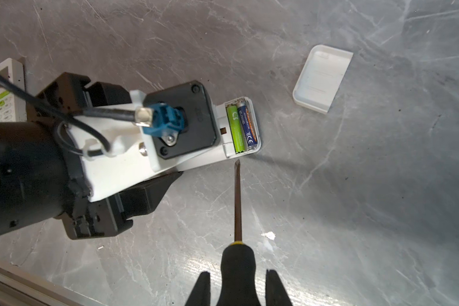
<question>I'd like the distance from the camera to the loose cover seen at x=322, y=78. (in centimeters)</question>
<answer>19.7 centimeters</answer>
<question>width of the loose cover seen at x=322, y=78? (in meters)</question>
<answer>0.038 meters</answer>
